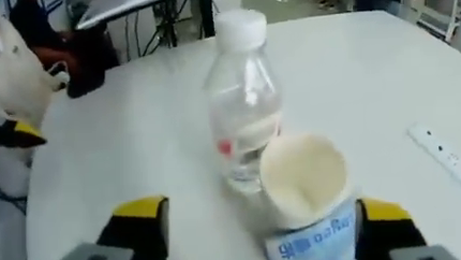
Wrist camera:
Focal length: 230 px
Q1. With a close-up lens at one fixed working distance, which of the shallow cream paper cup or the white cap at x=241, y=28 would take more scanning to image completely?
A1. the shallow cream paper cup

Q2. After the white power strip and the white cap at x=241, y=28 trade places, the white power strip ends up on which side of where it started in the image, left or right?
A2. left

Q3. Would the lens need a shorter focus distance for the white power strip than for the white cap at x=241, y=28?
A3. no

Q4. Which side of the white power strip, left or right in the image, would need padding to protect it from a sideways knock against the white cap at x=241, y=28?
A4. left

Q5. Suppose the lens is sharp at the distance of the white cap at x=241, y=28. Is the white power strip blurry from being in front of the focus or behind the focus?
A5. behind the focus

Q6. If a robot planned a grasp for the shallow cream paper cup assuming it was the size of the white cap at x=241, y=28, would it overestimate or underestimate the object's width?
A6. underestimate

